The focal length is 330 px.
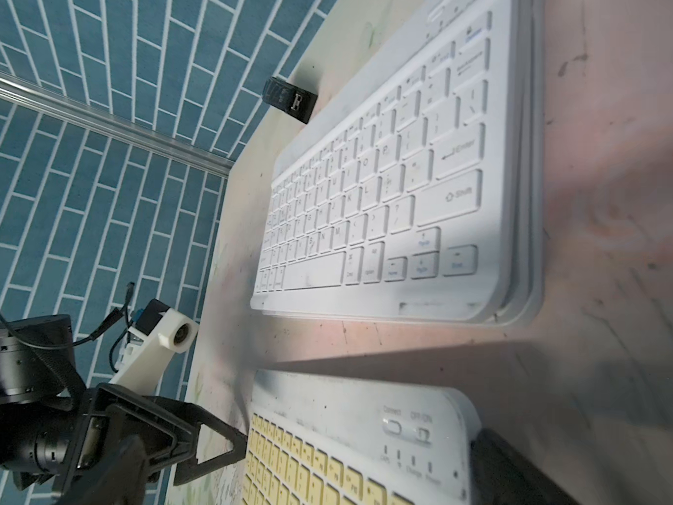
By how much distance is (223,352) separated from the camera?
1.436 feet

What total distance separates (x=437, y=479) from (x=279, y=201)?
0.239 m

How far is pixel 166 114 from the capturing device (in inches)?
24.67

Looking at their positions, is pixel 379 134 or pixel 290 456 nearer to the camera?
pixel 379 134

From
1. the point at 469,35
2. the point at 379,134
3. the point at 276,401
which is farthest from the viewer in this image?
the point at 276,401

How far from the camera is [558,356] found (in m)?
0.113

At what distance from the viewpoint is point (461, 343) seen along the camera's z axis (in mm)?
143

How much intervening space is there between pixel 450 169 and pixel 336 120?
0.120 metres

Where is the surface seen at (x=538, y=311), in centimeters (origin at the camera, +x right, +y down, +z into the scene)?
(6.8, 1.9, 12.1)

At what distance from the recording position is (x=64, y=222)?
1.893 ft

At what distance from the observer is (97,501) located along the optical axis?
0.067 metres

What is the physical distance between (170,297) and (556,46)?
695 mm

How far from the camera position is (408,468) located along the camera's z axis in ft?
0.397

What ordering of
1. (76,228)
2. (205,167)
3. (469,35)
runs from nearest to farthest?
(469,35) < (76,228) < (205,167)

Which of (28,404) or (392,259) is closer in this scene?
(392,259)

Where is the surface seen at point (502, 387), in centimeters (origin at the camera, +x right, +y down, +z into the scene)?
(5.8, 4.5, 12.5)

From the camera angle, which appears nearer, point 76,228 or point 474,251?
point 474,251

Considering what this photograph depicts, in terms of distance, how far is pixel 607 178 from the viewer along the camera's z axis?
114 mm

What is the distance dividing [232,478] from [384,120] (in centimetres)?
32.5

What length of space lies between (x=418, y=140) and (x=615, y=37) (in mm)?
67

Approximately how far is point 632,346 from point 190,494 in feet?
1.670

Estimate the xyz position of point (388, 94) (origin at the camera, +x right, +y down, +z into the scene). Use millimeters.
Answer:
(27, -80, 186)

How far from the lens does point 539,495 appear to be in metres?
0.074
